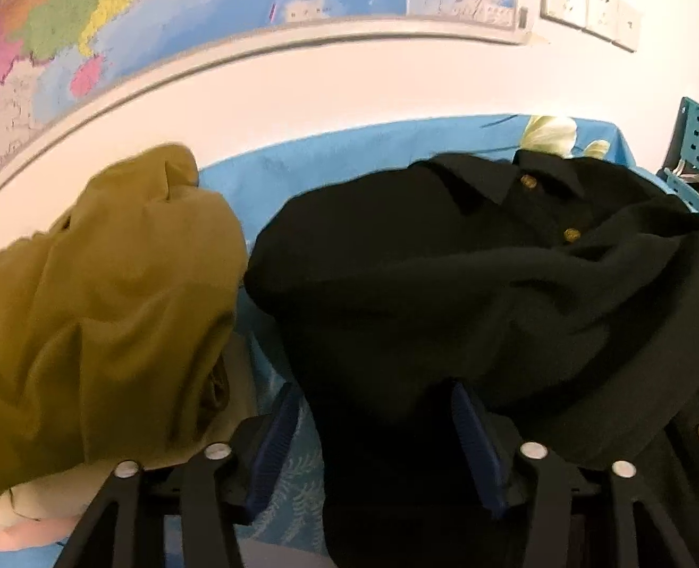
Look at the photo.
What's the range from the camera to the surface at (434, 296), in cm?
Approximately 12 cm

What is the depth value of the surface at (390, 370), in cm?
Approximately 12 cm

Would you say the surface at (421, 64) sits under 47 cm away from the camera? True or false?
True

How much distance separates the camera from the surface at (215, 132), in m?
Approximately 0.25 m

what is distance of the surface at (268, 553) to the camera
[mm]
Approximately 113 mm

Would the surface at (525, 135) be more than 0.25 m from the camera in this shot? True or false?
True

